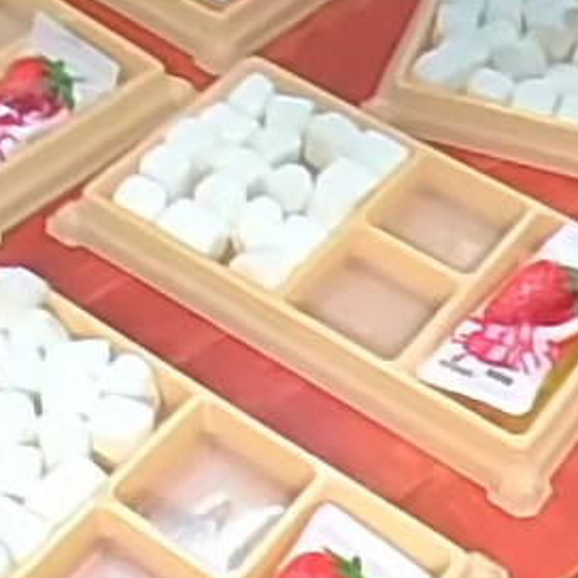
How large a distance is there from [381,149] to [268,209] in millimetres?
36

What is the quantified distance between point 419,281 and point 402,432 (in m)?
0.041

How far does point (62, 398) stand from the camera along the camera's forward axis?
0.290 meters

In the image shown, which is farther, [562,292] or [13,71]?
[13,71]

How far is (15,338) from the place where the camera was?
302 millimetres

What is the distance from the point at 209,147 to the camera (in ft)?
1.125

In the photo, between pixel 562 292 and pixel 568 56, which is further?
pixel 568 56

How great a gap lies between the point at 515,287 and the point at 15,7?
17.2 centimetres

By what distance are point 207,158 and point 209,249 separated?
0.027 m

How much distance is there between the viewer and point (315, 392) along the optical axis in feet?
1.008

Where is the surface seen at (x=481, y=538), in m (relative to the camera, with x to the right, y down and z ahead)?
(0.041, 0.053, 0.281)

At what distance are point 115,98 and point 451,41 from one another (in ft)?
0.307

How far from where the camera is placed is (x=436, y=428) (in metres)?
0.293

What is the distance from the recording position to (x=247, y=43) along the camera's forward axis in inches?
14.99

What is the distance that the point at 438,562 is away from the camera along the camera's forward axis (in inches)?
10.63

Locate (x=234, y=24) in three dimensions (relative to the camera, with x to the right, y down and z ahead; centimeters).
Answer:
(-1.5, -7.4, 38.0)

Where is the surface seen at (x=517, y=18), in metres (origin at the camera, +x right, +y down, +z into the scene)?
(0.065, -0.077, 0.378)

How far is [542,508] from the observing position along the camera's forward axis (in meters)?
0.287

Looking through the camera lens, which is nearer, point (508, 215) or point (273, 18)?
point (508, 215)

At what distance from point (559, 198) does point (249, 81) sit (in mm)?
89

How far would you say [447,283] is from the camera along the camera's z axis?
12.43 inches
